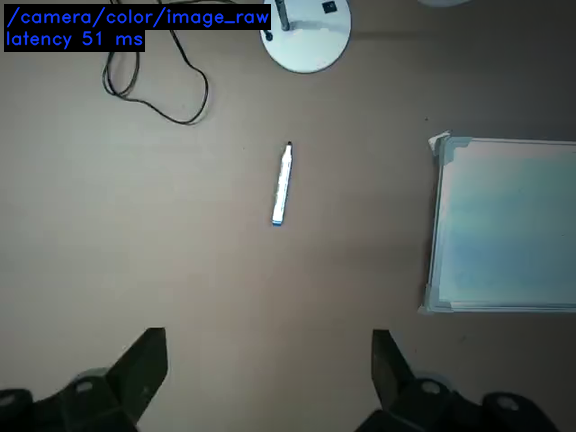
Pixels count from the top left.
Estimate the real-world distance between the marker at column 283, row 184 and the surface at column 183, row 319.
29.0 centimeters.

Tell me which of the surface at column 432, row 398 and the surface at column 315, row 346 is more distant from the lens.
The surface at column 315, row 346.

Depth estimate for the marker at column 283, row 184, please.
56.4 centimeters.

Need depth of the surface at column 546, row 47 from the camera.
54.5 centimeters.

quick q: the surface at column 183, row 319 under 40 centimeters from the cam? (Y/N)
N.

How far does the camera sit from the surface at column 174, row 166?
56.4 centimeters.

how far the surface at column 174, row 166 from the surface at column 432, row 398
54.1 centimeters.

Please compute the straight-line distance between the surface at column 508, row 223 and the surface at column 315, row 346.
39.0 centimeters.

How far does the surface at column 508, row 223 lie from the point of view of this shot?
58.2 centimeters.

